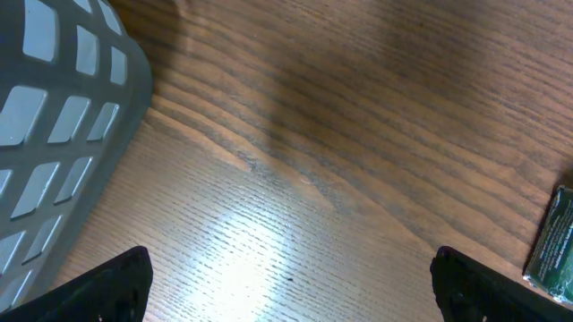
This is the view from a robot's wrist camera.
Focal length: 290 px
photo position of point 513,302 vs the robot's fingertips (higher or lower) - lower
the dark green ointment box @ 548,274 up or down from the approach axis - down
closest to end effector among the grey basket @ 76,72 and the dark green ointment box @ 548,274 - the grey basket
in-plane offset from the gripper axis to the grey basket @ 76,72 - 8.8 cm to the left, 5.3 cm up
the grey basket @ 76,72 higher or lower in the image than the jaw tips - higher
